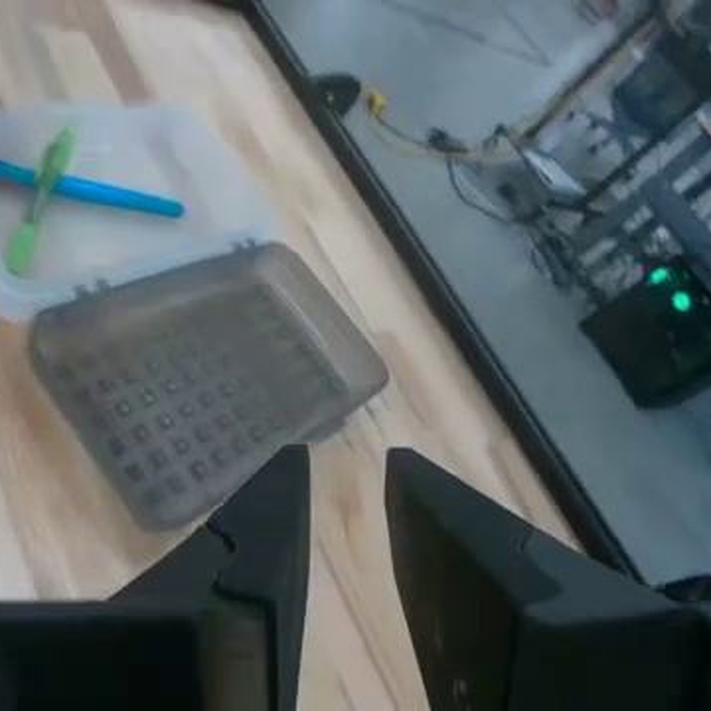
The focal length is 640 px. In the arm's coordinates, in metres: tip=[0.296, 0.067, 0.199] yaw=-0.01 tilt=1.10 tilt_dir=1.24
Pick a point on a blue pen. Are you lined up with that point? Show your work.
Blue pen: pixel (78, 188)
Going straight down, the gripper lands at: (32, 683)
Error right in the image ≈ -0.040 m, ignoring height (the point only appears right of the landing spot because of the viewpoint)
Error up in the image ≈ 0.287 m
Image right, in the arm's axes = (cos(yaw), sin(yaw)) = (cos(-0.01), sin(-0.01)) = (1.000, -0.010)
Image up, in the arm's axes = (-sin(yaw), cos(yaw)) = (0.010, 1.000)
Move = error right × image right + error up × image up = -0.040 × (1.000, -0.010) + 0.287 × (0.010, 1.000) = (-0.037, 0.287) m
Target = tip + move = (0.296, 0.067) + (-0.037, 0.287) = (0.259, 0.354) m
Length of the move = √((-0.037)² + 0.287²) = 0.289 m
Lined up (within 0.02 m)? 0.289 ≥ 0.02, so no
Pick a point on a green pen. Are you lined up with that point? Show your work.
Green pen: pixel (60, 149)
Going straight down, the gripper lands at: (32, 683)
Error right in the image ≈ -0.058 m, ignoring height (the point only appears right of the landing spot because of the viewpoint)
Error up in the image ≈ 0.304 m
Image right, in the arm's axes = (cos(yaw), sin(yaw)) = (cos(-0.01), sin(-0.01)) = (1.000, -0.010)
Image up, in the arm's axes = (-sin(yaw), cos(yaw)) = (0.010, 1.000)
Move = error right × image right + error up × image up = -0.058 × (1.000, -0.010) + 0.304 × (0.010, 1.000) = (-0.055, 0.305) m
Target = tip + move = (0.296, 0.067) + (-0.055, 0.305) = (0.241, 0.372) m
Length of the move = √((-0.055)² + 0.305²) = 0.310 m
Lined up (within 0.02 m)? 0.310 ≥ 0.02, so no
